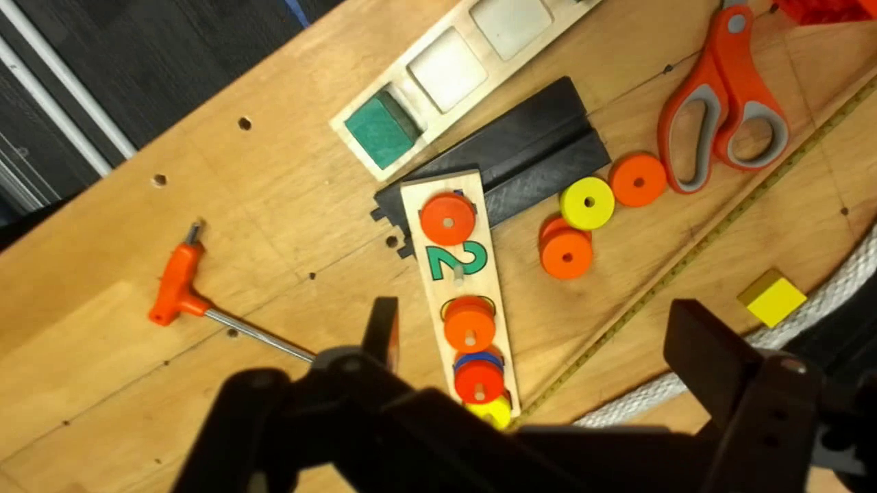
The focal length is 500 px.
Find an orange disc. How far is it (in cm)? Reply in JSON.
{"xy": [449, 211], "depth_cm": 32.6}
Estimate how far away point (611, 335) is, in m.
0.391
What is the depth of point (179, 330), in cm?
41.6
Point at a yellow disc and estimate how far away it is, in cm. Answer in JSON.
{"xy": [586, 199], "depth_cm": 35.4}
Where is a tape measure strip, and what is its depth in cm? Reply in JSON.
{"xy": [665, 278], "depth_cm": 37.1}
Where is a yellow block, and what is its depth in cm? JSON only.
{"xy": [771, 298], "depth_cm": 36.6}
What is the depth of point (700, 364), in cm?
14.1
